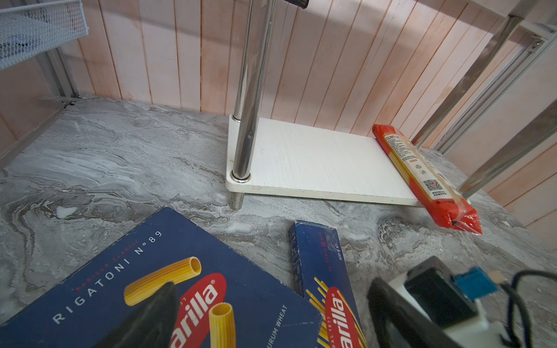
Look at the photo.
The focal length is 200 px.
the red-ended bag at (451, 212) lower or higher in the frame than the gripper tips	higher
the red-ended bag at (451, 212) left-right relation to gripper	right
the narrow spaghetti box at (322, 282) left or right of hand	right
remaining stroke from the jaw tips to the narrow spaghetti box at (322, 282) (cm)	9.7
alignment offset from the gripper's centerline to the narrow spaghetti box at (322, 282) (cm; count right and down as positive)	(6.2, 12.1)
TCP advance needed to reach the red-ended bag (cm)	19.8
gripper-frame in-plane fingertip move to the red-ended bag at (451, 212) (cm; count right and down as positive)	(29.7, 9.9)
